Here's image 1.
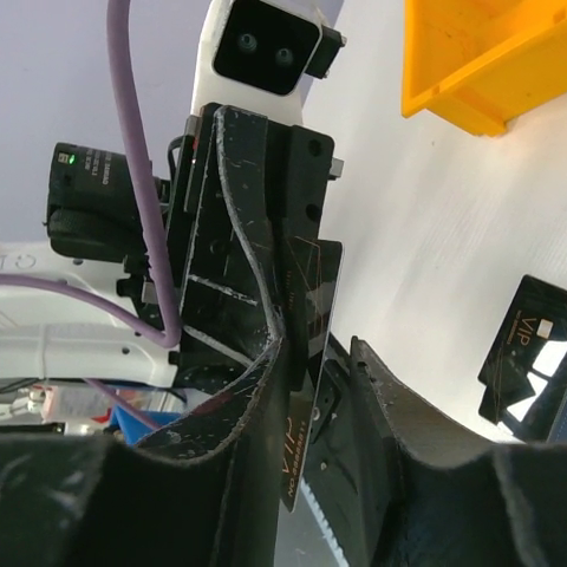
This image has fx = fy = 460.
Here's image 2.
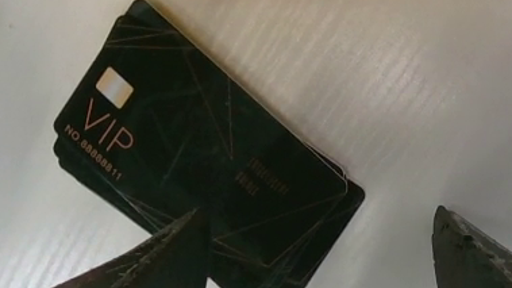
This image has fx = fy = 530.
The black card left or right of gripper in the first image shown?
Right
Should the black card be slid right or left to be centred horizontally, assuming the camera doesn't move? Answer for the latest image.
Right
